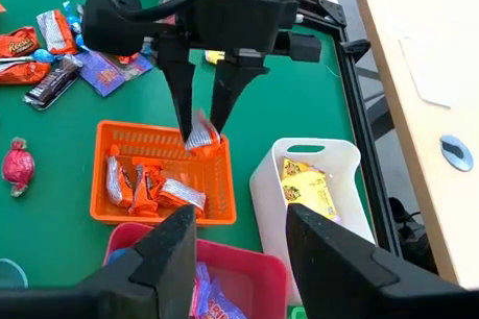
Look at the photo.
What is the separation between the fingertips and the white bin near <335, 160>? About 38.7 centimeters straight-line.
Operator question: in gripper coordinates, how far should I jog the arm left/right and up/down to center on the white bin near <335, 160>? To center the white bin near <335, 160> on the tool axis, the gripper moves 16.2 centimeters right and 9.5 centimeters down.
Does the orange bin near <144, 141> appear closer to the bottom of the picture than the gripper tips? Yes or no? No.
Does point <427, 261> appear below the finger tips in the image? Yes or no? Yes.
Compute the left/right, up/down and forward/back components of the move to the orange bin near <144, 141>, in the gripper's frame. It's 8.5 centimeters left, 5.5 centimeters down and 28.9 centimeters forward.
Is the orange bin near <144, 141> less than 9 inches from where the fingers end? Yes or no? No.
